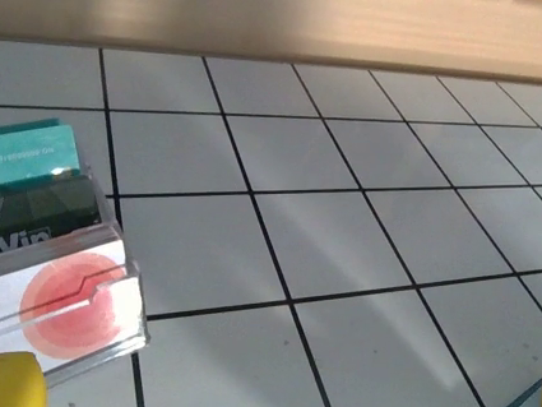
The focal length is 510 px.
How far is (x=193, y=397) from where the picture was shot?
268mm

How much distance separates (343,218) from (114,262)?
7.70 inches

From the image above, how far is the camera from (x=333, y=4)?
56.0cm

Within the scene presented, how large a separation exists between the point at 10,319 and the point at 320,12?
1.503 ft

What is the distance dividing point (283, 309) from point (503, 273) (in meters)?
0.193

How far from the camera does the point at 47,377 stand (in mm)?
250

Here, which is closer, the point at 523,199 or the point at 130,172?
the point at 130,172

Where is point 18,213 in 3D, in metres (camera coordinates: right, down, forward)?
(-0.128, 0.005, 0.259)

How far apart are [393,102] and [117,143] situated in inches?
12.00

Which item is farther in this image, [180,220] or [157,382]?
[180,220]

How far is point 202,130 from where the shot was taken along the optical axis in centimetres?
43.1

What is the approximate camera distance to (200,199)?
1.225ft

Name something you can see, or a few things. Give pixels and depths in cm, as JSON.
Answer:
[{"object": "card stand", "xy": [129, 315], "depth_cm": 26.9}, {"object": "white card", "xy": [22, 301], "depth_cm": 23.6}]

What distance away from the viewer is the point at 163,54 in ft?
1.641

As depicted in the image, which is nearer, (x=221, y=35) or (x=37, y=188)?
(x=37, y=188)

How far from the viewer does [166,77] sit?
0.473 metres

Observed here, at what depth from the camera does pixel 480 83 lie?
64.5 centimetres

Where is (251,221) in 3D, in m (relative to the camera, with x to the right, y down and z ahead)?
(-0.014, 0.013, 0.370)
